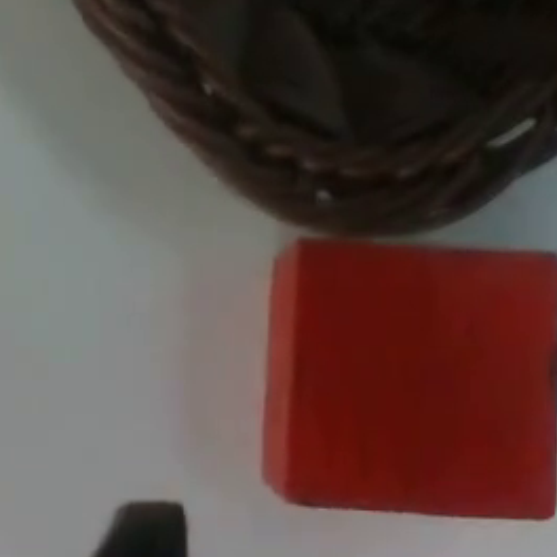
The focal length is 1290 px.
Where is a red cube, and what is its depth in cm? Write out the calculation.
Position in the image: (412, 401)
Edge pixels: (407, 511), (423, 249)
Size in the image = √((423 - 407)² + (511 - 249)²) = 262 px
Physical size ≈ 4.6 cm
Distance = focal length · physical size / size in the image = 1290 · 4.6 / 262 = 22.6 cm
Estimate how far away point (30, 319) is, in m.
0.275
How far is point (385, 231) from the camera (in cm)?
22.1
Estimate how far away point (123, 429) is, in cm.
27.3
